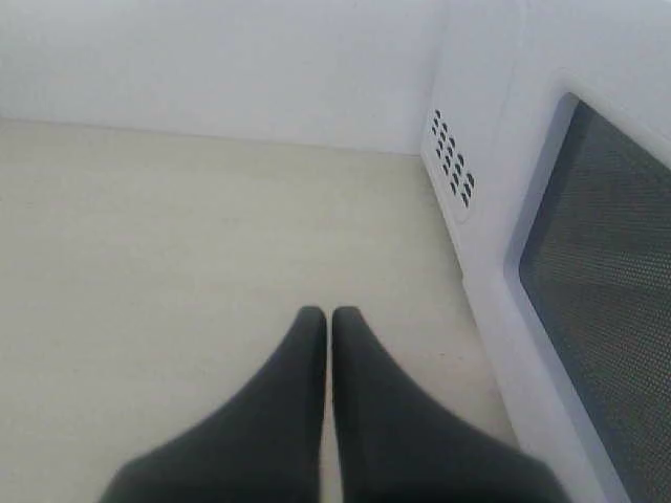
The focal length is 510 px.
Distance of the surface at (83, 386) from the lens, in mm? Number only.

334

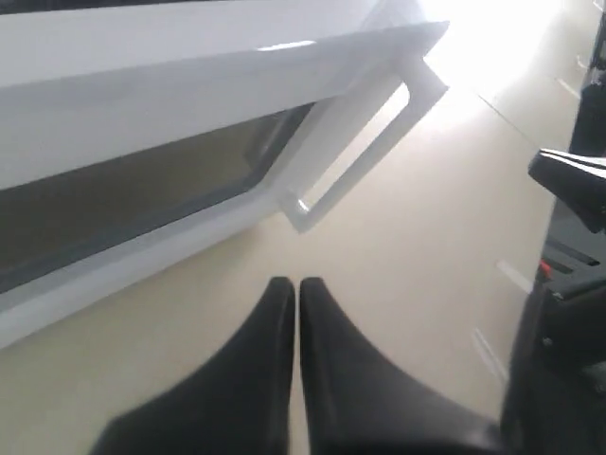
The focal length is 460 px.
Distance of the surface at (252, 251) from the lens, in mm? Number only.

436

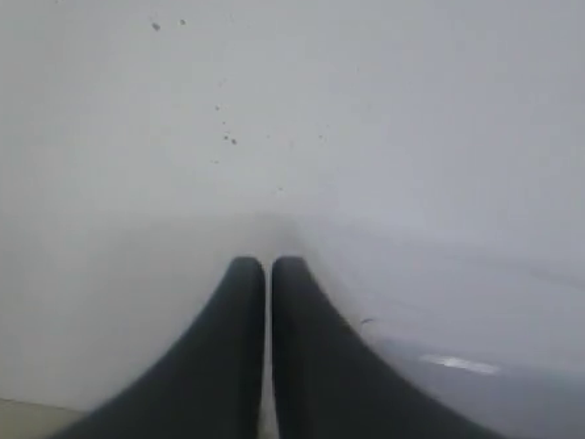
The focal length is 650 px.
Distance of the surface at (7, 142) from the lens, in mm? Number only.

623

